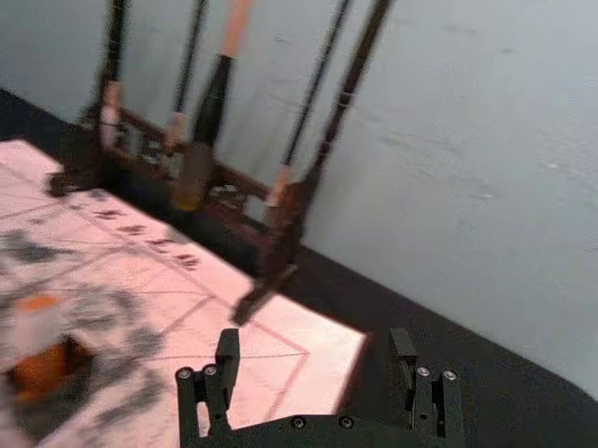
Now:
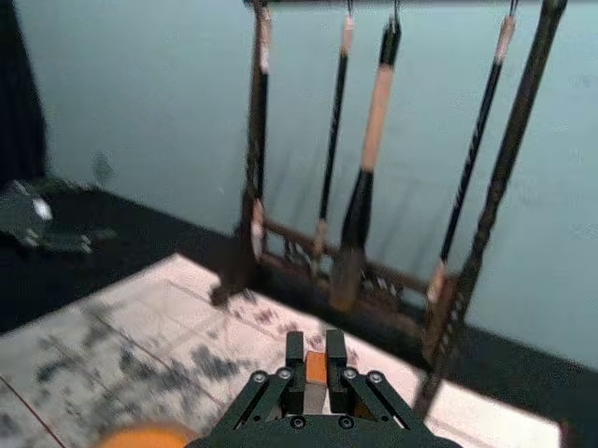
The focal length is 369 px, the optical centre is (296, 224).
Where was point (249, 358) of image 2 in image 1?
[73, 249]
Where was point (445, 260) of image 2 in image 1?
[289, 167]
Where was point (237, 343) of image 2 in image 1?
[64, 234]
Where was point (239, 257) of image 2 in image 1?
[87, 146]
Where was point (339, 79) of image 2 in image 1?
out of view
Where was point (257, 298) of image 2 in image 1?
[107, 198]
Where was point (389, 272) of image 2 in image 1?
[236, 174]
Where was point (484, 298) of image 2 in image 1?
[336, 228]
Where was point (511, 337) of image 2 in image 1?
[352, 267]
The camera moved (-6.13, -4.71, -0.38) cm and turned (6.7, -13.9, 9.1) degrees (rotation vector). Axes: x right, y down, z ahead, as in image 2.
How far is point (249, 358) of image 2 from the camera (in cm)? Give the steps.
In image 1: (73, 249)
Lens distortion: small
With the camera's turn undone = (73, 249) rotated by (-6.7, 13.9, -9.1) degrees = (187, 314)
Parallax in x = 187 - 249 = -62 px
Pixels from centre = 187 - 296 = -109 px
Depth = (focal length · move right - pixels from centre · move ahead) / parallax = (369 · (-6.13) - (-109) · (-0.38)) / (-62) = (-2261.97 - 41.42) / (-62) = -2303.39 / (-62) = 37.2 cm
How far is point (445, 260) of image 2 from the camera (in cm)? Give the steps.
In image 1: (289, 167)
Lens distortion: small
With the camera's turn undone = (289, 167) rotated by (-6.7, 13.9, -9.1) degrees = (373, 204)
Parallax in x = 373 - 445 = -72 px
Pixels from centre = 373 - 296 = 77 px
Depth = (focal length · move right - pixels from centre · move ahead) / parallax = (369 · (-6.13) - 77 · (-0.38)) / (-72) = (-2261.97 - (-29.26)) / (-72) = -2232.71 / (-72) = 31.0 cm
